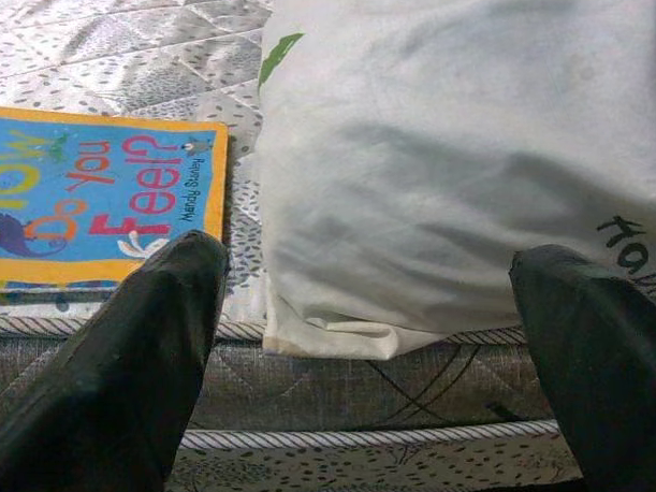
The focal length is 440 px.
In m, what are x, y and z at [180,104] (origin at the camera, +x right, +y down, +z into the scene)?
(-0.131, -0.126, 0.389)

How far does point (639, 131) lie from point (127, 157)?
12.05 inches

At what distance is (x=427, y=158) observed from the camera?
183 mm

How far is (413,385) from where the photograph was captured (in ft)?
0.791

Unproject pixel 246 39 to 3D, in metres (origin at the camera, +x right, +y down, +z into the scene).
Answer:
(-0.094, -0.239, 0.502)

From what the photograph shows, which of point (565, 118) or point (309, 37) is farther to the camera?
point (309, 37)

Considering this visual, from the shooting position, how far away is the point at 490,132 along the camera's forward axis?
6.93 inches

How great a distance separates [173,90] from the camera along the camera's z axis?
40.1 centimetres

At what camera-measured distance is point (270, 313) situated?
0.738 feet

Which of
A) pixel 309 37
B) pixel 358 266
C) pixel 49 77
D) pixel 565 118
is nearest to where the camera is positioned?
pixel 565 118

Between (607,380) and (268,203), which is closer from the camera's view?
(607,380)

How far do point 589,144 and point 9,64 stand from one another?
47.2 cm

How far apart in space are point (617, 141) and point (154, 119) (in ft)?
1.093

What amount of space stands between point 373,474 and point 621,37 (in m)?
0.302

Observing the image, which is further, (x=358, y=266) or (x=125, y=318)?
(x=358, y=266)

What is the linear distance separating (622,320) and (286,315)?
171 mm

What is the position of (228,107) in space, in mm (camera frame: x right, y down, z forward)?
(-90, -125, 394)

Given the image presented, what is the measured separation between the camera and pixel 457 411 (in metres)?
0.255

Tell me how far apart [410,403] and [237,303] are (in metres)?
0.112

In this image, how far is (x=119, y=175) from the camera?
303mm

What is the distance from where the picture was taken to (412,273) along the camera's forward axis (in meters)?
0.202

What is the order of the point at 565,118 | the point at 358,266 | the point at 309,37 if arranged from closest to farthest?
the point at 565,118 → the point at 358,266 → the point at 309,37

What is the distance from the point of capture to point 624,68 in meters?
0.170
